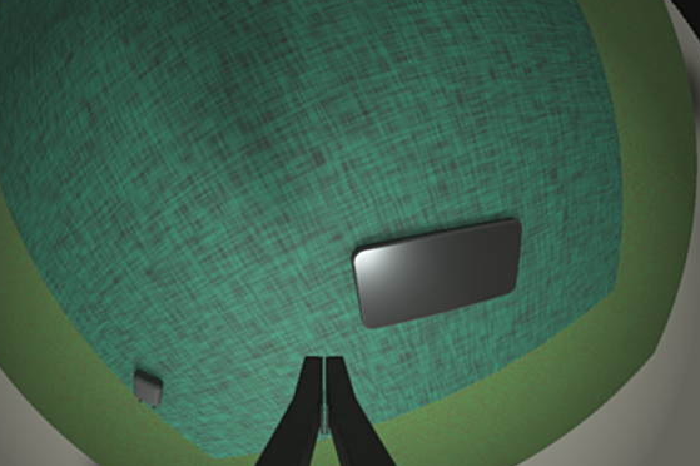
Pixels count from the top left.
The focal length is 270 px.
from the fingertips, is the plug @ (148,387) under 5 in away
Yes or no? no
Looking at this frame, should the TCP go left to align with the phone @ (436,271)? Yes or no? no
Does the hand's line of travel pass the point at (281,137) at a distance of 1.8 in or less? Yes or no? no
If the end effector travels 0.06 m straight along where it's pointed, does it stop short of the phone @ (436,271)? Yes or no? yes
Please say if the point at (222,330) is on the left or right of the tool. left
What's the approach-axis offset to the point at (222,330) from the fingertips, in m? 0.112 m
